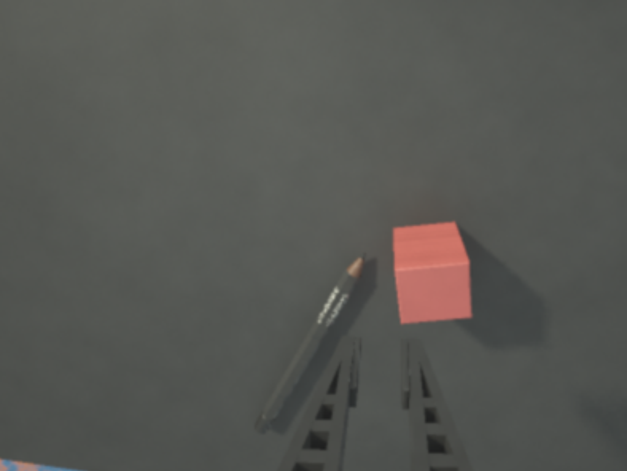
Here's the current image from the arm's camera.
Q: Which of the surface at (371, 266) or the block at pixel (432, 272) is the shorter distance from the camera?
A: The block at pixel (432, 272)
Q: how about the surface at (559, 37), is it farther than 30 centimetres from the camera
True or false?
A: False
